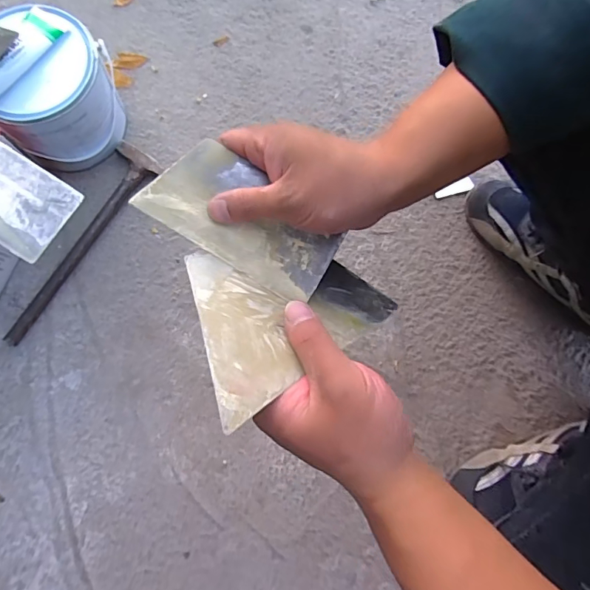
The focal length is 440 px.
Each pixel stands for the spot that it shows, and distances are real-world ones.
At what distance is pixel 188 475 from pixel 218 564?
10.7cm

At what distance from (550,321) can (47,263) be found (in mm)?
720

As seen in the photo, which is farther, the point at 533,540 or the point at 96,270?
the point at 96,270

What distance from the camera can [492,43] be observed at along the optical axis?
280mm

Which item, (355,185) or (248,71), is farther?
(248,71)

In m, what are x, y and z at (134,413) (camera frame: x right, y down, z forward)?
(-0.217, 0.151, 0.597)

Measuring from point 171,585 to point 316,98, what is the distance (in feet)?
2.259

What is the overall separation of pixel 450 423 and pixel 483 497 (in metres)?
0.087

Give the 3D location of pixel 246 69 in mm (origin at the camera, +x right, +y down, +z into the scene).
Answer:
(-79, -363, 655)

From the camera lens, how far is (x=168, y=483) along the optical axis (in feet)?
1.942

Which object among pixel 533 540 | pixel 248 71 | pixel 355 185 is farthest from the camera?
pixel 248 71

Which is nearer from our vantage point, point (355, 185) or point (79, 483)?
point (355, 185)

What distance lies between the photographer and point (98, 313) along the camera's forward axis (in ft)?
1.970

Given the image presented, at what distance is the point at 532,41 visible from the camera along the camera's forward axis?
27.5 centimetres

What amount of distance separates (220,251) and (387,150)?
13.2 cm

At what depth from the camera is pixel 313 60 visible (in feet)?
2.204

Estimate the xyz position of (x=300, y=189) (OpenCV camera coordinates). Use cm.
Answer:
(0.2, -6.8, 27.5)

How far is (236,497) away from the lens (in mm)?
605

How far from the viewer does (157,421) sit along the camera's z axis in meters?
0.599

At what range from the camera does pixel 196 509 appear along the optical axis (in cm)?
59.5

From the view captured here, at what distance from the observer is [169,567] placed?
0.595 metres

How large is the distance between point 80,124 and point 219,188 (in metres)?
0.318

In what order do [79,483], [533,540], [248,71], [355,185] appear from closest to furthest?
[355,185], [533,540], [79,483], [248,71]
